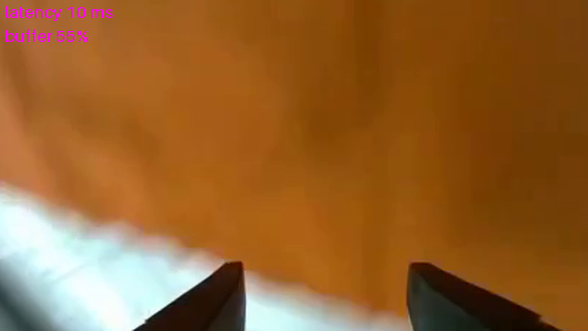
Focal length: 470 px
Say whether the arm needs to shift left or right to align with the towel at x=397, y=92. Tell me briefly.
Looks like right.
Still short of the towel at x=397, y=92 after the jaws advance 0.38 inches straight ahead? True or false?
true
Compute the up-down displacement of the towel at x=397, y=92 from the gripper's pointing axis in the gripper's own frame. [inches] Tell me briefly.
Approximately 1.7 inches up.
